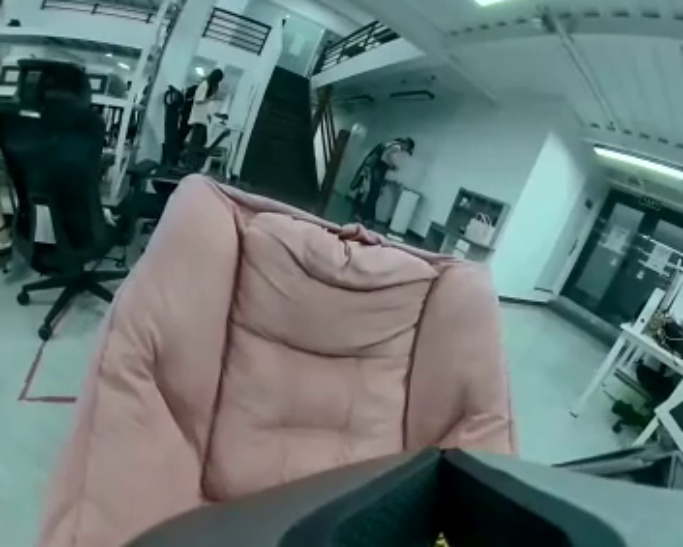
**Need the camera-distance difference: point (482, 84) minus point (411, 335). (in feet)**
9.0

**I want to know how far point (504, 49) is from the camera. (in feet)**
7.9

**I want to know how far point (409, 87) is from the camera. (in feet)**
14.7

**By how much does the camera's distance to point (608, 304) exceed its distance to point (355, 391)? (in feet)**
10.0

